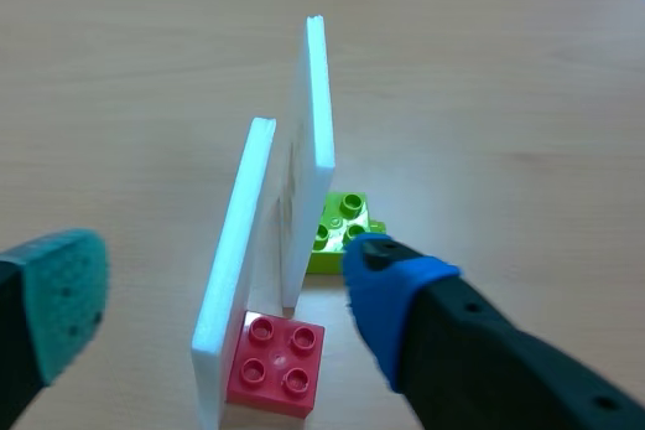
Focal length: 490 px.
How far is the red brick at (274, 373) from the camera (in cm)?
18.8
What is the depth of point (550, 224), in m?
0.247
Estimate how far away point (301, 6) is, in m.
0.331
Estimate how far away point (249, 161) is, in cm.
15.6
